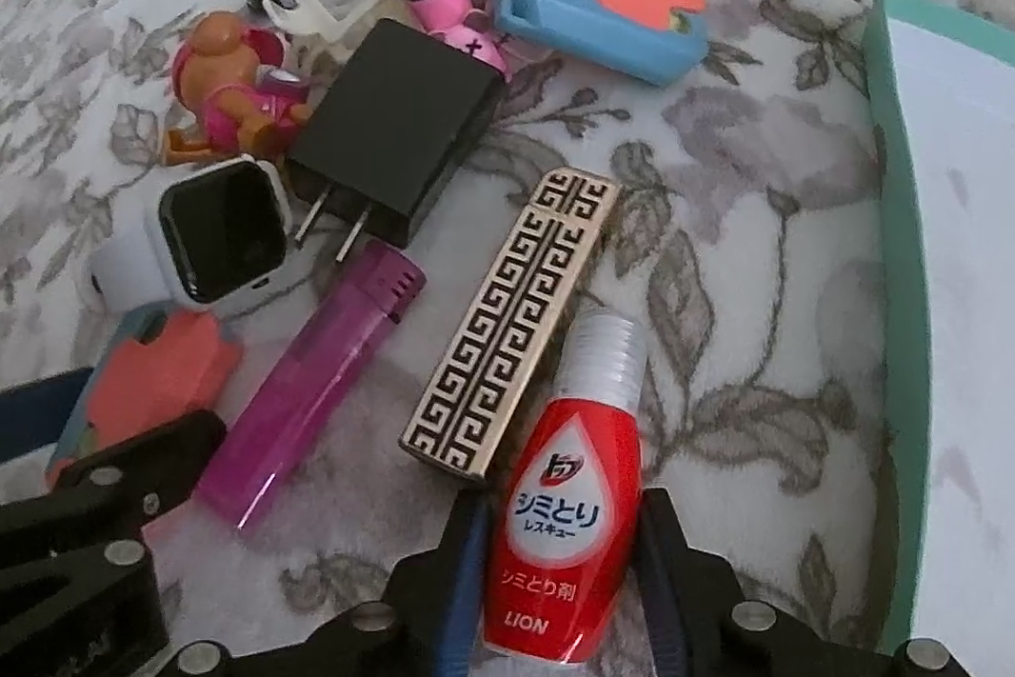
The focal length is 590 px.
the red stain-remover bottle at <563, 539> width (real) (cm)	2.5
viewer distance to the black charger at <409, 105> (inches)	5.4
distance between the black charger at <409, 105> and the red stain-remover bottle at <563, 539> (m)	0.110
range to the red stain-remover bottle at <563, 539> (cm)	10.5
